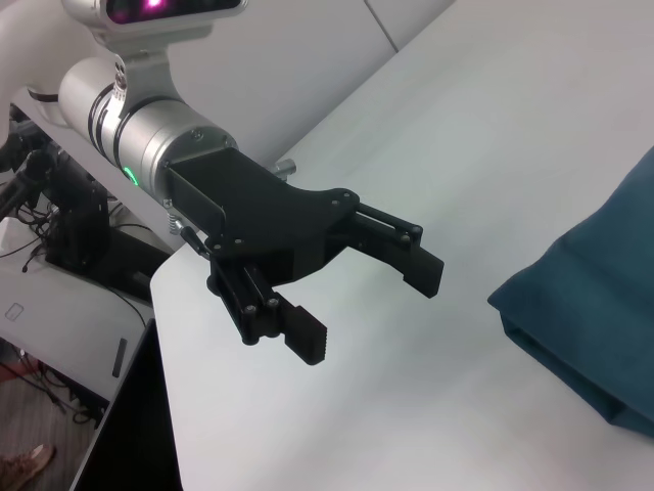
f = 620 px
From this vantage point, how far off is the spot at pixel x=38, y=292 in mm?
Answer:
about 1962mm
Distance of the spot at pixel x=593, y=83 from the lens in mm?
Answer:
about 492mm
The spot at pixel x=405, y=398 is how far from the camera in mm?
Answer:
about 393mm
What's the distance between the spot at pixel x=38, y=292 and the spot at pixel x=87, y=350 in mm?
Answer:
about 239mm
Find the distance between the spot at pixel x=546, y=297 and the camera. Report lengths in mm.
Answer:
about 301mm
Along the viewing direction, how far away is the spot at pixel x=20, y=152 in mm?
Answer:
about 1765mm
